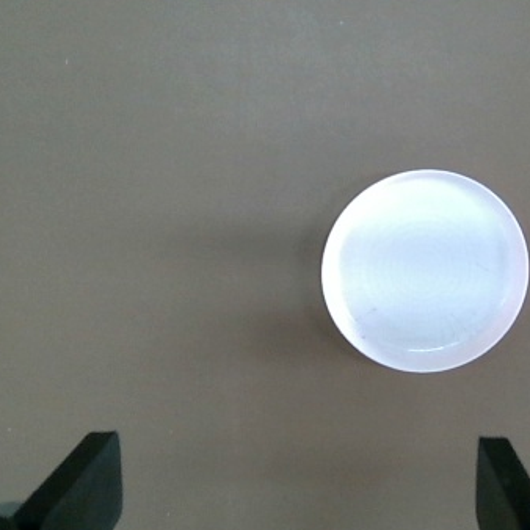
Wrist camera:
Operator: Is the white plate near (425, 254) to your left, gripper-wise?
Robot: Nope.
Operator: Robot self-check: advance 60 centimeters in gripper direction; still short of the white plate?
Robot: Nope.
